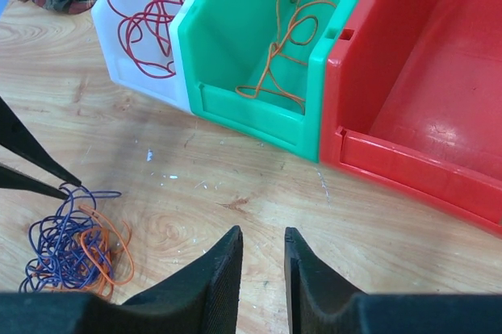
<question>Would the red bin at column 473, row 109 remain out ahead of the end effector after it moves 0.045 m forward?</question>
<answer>Yes</answer>
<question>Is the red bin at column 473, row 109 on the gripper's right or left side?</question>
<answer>right</answer>
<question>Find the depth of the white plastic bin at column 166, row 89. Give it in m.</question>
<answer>0.288</answer>
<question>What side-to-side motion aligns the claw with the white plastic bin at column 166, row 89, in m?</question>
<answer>0.088 left</answer>
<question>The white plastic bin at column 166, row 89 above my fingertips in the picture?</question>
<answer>Yes</answer>
